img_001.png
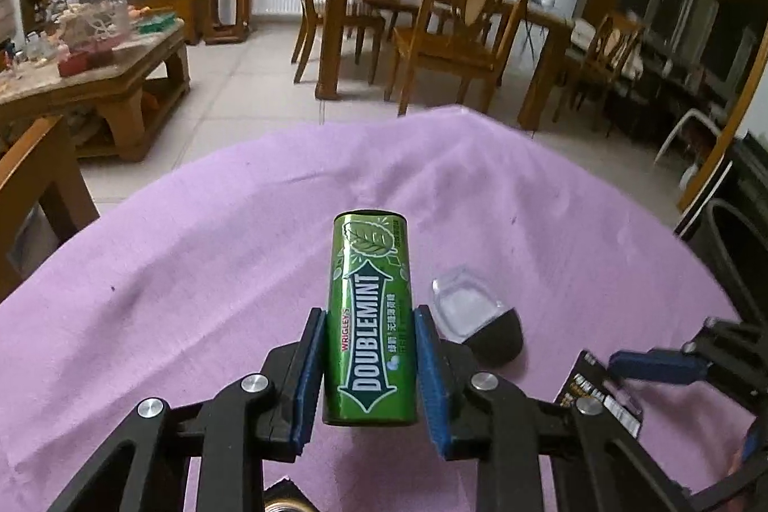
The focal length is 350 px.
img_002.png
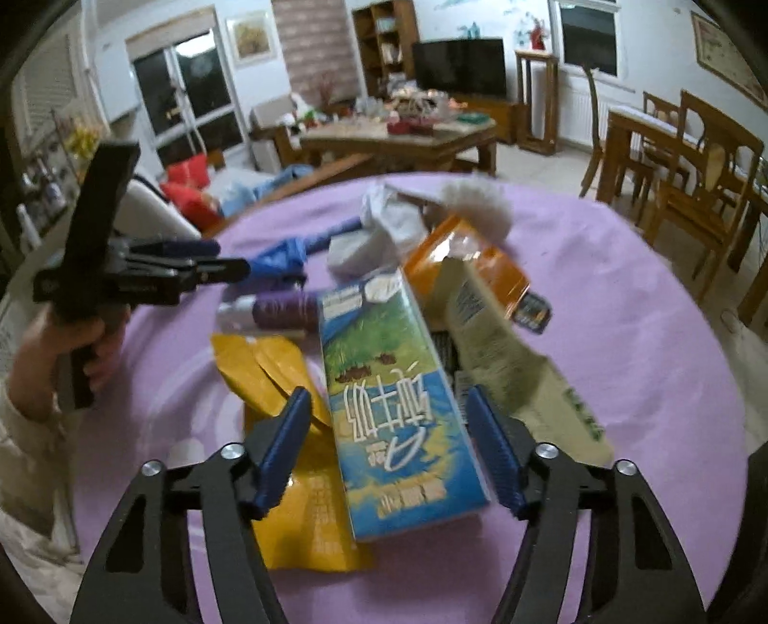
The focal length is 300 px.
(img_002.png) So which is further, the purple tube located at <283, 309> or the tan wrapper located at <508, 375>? The purple tube is further.
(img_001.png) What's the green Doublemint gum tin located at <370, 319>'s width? The green Doublemint gum tin located at <370, 319>: about 2.9 cm.
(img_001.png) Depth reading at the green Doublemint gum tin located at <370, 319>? Its depth is about 11.2 cm.
